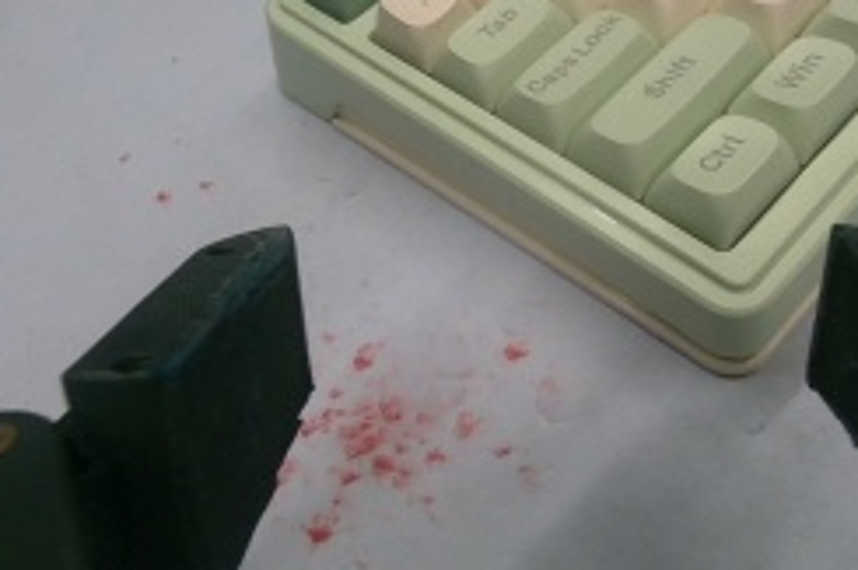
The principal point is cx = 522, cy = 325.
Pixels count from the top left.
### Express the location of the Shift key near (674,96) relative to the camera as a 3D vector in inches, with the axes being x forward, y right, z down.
(5.4, 1.1, -1.6)

